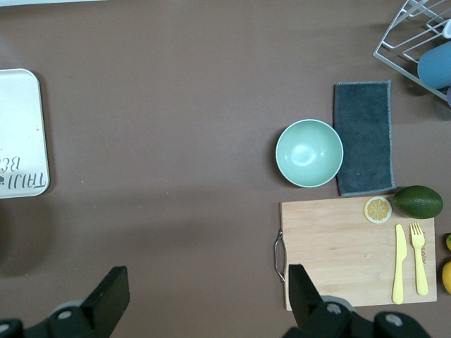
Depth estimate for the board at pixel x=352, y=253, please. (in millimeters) That's 579 millimeters.
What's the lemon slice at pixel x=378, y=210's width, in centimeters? The lemon slice at pixel x=378, y=210: about 5.9 centimeters.
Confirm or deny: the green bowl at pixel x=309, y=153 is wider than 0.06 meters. Yes.
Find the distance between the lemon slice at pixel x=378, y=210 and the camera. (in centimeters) Depth: 57.4 centimeters.
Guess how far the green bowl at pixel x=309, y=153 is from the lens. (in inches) Approximately 22.5 inches.
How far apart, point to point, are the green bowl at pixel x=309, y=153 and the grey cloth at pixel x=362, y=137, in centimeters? approx 12.2 centimeters
